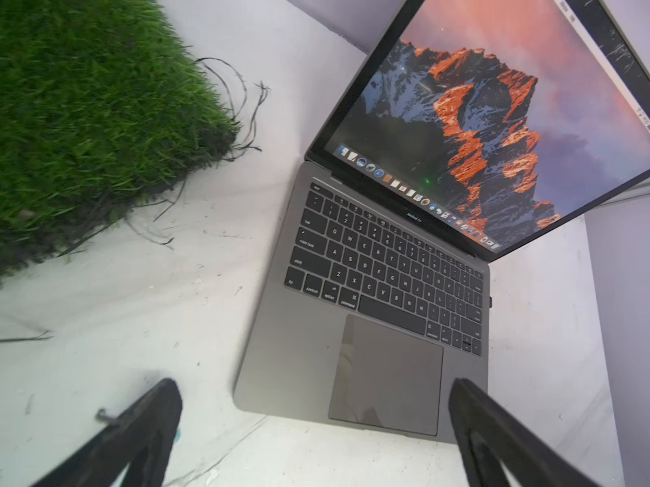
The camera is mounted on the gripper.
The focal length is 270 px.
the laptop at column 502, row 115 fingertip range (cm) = 25.9
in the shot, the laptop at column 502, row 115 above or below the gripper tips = above
